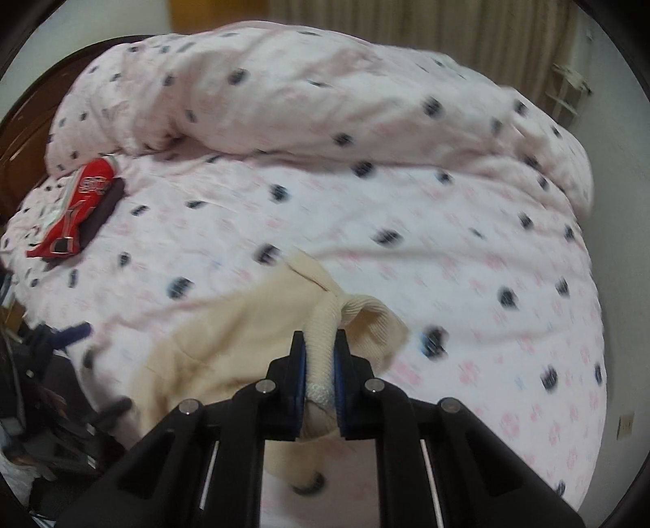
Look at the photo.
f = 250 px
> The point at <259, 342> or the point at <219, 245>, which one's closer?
The point at <259, 342> is nearer.
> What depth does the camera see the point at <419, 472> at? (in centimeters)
4.2 cm.
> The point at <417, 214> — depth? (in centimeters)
That's 32.6 cm.
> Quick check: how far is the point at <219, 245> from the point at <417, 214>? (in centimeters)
Best guess: 27.1 cm.
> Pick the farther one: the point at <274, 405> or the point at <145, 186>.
That would be the point at <145, 186>.
